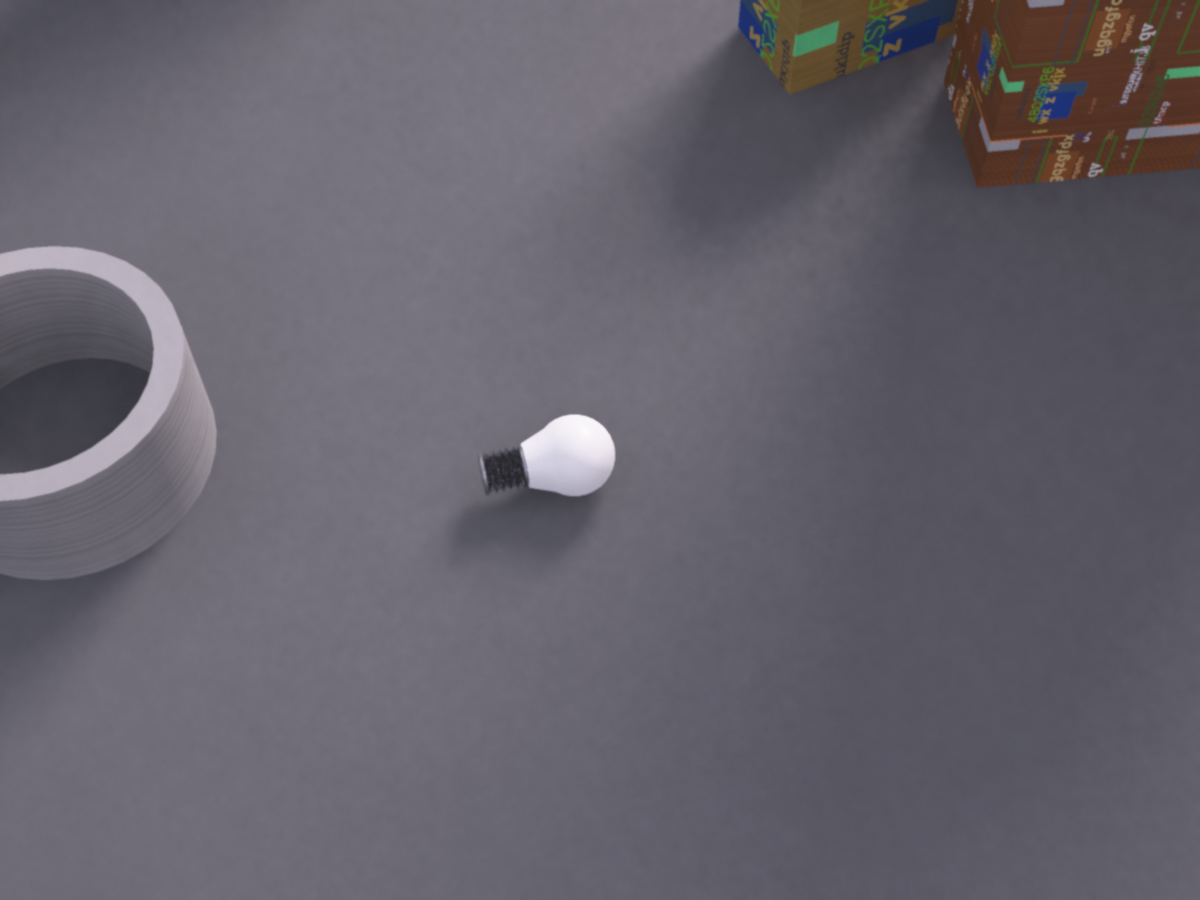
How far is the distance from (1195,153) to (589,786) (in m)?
0.32

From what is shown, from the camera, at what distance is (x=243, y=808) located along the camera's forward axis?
1.481 ft

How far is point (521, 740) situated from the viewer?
462mm

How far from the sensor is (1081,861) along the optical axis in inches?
17.41

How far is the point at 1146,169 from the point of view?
0.58 m

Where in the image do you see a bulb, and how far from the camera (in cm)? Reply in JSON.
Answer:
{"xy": [554, 459], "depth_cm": 48.9}

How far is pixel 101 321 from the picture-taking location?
0.52 metres

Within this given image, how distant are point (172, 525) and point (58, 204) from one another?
0.486 ft

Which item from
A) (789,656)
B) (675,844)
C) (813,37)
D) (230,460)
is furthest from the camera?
(813,37)

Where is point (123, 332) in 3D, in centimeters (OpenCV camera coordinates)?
(-15.6, -3.8, 51.8)

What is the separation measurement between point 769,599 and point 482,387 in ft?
0.40

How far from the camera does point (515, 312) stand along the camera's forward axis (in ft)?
1.79

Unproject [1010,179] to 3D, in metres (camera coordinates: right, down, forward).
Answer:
(0.149, -0.098, 0.573)

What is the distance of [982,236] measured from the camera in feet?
1.85

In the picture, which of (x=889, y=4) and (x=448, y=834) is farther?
(x=889, y=4)

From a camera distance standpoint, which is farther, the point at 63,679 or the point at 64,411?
the point at 64,411

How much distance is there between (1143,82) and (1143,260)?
2.43 inches

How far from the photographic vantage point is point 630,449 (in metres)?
0.52
